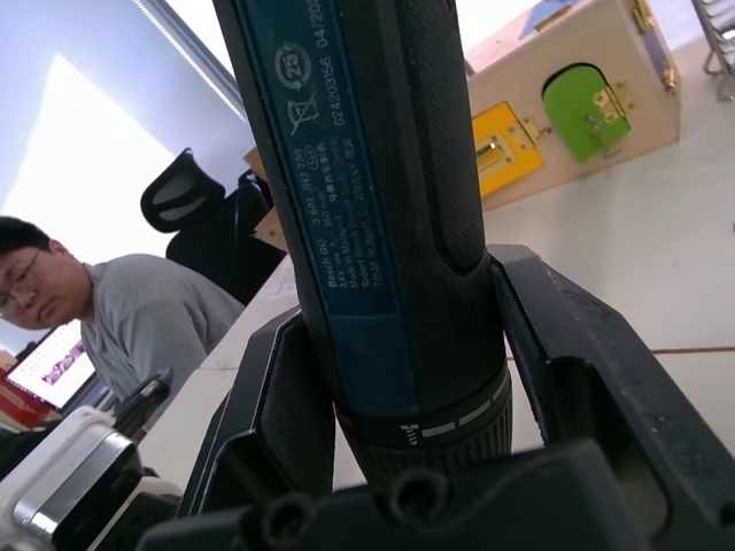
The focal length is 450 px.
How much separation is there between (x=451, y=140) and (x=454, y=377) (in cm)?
3.8

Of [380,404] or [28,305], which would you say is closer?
[380,404]

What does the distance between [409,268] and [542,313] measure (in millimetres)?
20

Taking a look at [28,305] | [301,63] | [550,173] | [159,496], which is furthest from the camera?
[28,305]

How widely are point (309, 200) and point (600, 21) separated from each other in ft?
1.08

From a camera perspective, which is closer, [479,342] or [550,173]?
[479,342]

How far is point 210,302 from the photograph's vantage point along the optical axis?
99.8cm

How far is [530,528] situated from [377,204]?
42 millimetres

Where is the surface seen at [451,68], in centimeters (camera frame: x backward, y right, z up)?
(-6.4, 1.2, 2.9)

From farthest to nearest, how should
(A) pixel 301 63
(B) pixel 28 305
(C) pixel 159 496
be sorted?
(B) pixel 28 305
(C) pixel 159 496
(A) pixel 301 63

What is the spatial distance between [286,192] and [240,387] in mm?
31

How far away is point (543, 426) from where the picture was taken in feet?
0.20

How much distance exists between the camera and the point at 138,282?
3.031 feet

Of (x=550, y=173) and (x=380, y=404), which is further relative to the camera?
(x=550, y=173)

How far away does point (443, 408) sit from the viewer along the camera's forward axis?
0.249 ft

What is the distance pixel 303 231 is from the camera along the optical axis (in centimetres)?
6.7

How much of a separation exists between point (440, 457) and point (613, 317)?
38 millimetres

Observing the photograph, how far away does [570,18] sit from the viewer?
0.991 ft

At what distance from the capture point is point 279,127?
6.3cm

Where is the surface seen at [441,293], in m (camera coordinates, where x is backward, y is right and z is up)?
(-0.069, 0.011, -0.003)

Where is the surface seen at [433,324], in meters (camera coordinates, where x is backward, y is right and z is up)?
(-0.070, 0.010, -0.008)

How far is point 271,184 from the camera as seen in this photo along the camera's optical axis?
0.222 feet

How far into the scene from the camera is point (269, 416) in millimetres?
63
